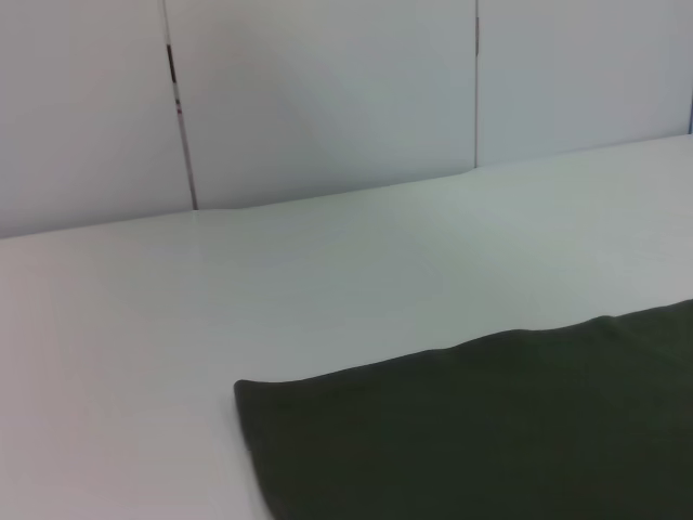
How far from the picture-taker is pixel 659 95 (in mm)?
988

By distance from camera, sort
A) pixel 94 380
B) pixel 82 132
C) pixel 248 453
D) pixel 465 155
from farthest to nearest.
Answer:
1. pixel 465 155
2. pixel 82 132
3. pixel 94 380
4. pixel 248 453

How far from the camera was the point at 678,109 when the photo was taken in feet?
3.32

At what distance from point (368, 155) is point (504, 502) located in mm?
594

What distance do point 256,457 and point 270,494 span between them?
0.03 meters

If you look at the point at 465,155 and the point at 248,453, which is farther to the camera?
the point at 465,155

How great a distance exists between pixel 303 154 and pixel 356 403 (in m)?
0.48

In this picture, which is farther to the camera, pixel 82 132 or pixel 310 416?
pixel 82 132

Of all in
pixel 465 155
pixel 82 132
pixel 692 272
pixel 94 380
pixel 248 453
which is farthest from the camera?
pixel 465 155

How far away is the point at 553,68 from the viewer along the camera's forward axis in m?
0.90

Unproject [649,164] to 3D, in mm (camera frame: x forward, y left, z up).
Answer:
(879, -408, 132)

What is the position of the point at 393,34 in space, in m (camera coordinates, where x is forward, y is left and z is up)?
(0.811, -0.066, 0.282)

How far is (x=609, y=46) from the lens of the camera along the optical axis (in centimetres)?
92.2

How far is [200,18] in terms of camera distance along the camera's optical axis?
743 millimetres

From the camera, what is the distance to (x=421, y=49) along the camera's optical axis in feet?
2.72

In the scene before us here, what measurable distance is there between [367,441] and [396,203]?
1.532ft

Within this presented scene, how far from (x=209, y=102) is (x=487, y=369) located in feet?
1.63

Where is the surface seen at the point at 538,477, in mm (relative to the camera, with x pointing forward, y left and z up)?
(337, -101, -108)

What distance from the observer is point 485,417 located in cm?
38.8

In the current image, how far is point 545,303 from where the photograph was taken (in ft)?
1.71

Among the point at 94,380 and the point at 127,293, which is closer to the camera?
the point at 94,380

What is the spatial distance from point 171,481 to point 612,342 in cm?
30.2

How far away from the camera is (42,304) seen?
0.59 metres
